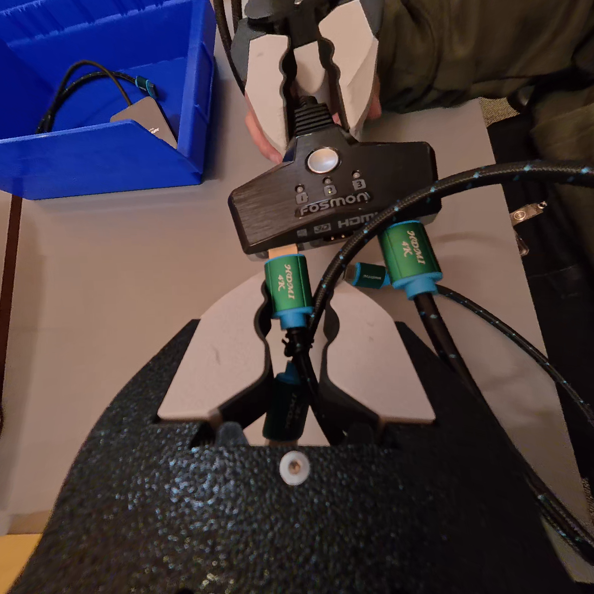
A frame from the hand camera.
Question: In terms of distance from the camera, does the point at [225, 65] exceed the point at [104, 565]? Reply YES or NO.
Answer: YES

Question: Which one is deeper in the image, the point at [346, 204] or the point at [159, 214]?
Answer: the point at [159, 214]

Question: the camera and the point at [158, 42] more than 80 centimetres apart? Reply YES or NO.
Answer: NO

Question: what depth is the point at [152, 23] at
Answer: 29.8 centimetres

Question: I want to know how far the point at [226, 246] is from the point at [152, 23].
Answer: 28.7 centimetres

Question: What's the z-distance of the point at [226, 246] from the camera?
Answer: 27.9 centimetres

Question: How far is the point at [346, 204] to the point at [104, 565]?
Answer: 12.1 centimetres

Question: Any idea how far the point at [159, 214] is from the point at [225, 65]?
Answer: 21.1 centimetres

